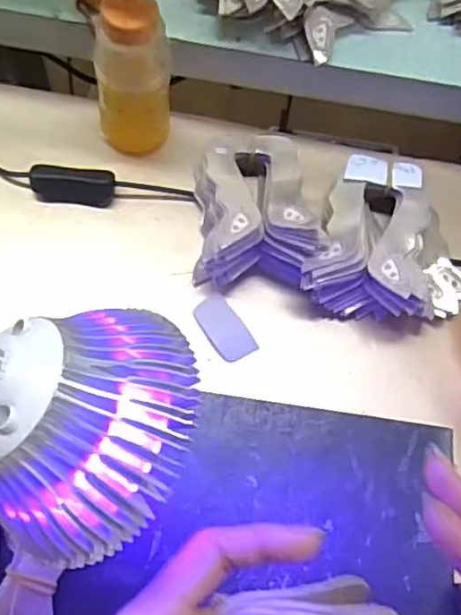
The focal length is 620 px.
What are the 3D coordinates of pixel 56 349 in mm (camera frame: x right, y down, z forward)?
(-52, 13, 183)

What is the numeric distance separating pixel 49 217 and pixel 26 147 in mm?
64

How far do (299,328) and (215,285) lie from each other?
0.066 meters

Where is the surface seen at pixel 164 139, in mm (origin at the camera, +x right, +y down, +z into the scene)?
(-50, -125, 467)

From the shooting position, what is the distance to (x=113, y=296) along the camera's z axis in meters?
0.425

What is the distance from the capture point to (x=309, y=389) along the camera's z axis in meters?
0.416

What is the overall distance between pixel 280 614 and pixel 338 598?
0.029m

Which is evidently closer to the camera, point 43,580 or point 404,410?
point 43,580

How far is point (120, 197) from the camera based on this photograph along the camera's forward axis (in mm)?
463

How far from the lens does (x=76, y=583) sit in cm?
32.6

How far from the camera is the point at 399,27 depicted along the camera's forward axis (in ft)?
1.655

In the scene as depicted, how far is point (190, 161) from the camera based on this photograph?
47.5cm

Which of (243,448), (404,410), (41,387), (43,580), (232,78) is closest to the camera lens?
(41,387)

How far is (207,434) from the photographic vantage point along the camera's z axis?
37.1 centimetres

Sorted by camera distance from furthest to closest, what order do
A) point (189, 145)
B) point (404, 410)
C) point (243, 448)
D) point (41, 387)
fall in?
1. point (189, 145)
2. point (404, 410)
3. point (243, 448)
4. point (41, 387)

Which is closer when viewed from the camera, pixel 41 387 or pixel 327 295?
pixel 41 387

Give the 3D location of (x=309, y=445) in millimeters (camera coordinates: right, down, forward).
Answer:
(48, 84, 379)

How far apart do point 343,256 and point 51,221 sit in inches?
8.18

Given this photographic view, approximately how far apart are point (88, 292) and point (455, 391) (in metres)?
0.256

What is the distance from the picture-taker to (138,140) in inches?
17.90

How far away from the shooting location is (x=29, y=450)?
0.569 feet

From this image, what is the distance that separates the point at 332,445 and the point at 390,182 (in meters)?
0.191

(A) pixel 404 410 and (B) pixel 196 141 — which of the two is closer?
(A) pixel 404 410
